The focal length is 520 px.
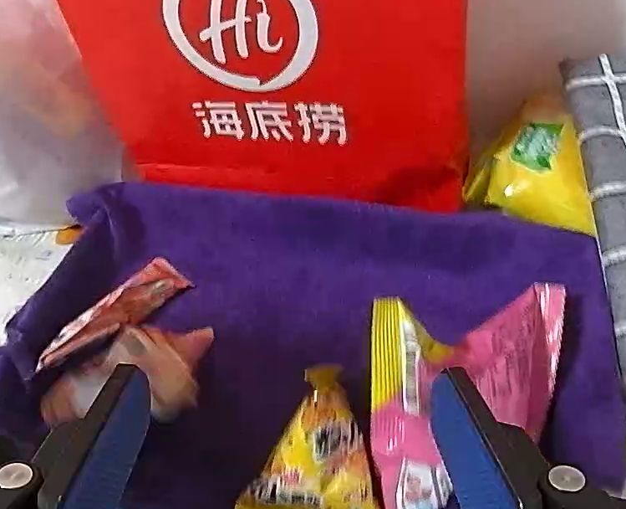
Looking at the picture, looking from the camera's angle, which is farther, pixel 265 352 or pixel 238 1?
pixel 265 352

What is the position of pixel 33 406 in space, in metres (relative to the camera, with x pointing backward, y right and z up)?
(-0.277, -0.173, -0.096)

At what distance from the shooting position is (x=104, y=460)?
3.30 inches

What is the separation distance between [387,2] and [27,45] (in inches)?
9.79

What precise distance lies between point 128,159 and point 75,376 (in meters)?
0.180

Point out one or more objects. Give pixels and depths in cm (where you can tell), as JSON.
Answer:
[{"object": "pink-white bar packet", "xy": [114, 317], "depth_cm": 29.5}, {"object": "purple towel", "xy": [323, 258], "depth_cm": 32.4}, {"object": "panda snack bag", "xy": [155, 367]}, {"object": "red paper bag", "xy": [264, 7], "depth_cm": 23.0}, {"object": "pink packet", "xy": [503, 372], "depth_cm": 19.4}, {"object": "yellow corn snack bag", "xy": [314, 468], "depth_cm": 20.2}]

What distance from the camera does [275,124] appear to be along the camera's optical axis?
0.954ft

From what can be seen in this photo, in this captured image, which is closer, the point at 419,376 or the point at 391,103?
the point at 419,376

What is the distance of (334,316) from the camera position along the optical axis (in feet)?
0.988

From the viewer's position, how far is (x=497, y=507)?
0.074 meters

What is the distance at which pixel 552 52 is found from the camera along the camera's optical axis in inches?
12.64

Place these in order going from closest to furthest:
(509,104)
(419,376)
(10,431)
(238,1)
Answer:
(419,376) < (238,1) < (10,431) < (509,104)

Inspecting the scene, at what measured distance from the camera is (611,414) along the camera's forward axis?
0.668 ft

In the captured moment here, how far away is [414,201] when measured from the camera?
31.1 cm

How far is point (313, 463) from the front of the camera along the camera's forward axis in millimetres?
202

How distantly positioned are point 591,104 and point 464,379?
0.255 m

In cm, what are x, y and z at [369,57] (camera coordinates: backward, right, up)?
(-24.1, 2.9, 9.7)

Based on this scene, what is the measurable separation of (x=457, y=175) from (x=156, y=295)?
0.201m
